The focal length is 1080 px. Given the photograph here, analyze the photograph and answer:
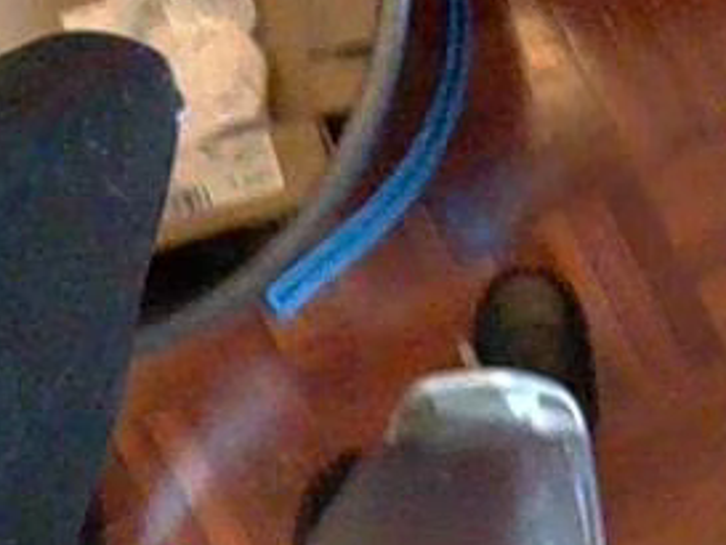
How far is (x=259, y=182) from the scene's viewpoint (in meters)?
0.488

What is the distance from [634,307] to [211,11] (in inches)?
11.94

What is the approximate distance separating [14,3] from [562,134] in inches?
11.71

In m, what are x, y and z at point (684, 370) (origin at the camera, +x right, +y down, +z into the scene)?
(0.191, 0.061, 0.625)

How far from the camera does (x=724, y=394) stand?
0.622 m

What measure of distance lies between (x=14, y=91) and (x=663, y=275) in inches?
22.59

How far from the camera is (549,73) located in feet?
2.010

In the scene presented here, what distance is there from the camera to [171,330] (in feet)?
1.242

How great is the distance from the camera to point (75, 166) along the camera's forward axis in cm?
8.1

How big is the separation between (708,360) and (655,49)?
0.187 metres

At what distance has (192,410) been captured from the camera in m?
0.688

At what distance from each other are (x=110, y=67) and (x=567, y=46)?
54.7cm

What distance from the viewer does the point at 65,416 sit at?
81 mm

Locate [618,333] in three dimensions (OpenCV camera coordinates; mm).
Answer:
(152, 38, 631)

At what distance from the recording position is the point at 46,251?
0.076m

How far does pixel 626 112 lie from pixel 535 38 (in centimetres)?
6.8

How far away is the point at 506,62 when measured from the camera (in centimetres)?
61.6

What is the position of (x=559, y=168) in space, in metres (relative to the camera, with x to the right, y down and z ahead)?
(0.115, -0.060, 0.621)
